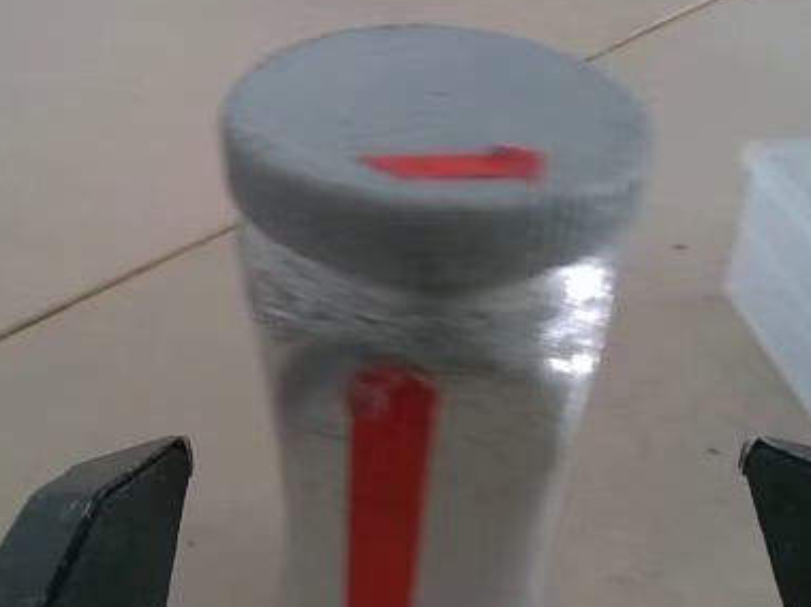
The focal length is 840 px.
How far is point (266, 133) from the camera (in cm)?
8.9
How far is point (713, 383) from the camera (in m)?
0.23
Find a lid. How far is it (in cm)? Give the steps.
Pixel: (431, 125)
Edge pixels: (227, 158), (647, 158)
Size in pixels = 647 - 227 = 420 px
Actual size ≈ 4.6 cm
Distance = focal length * actual size / size in pixels = 840 * 4.6 / 420 = 9.2 cm
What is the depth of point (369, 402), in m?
0.10
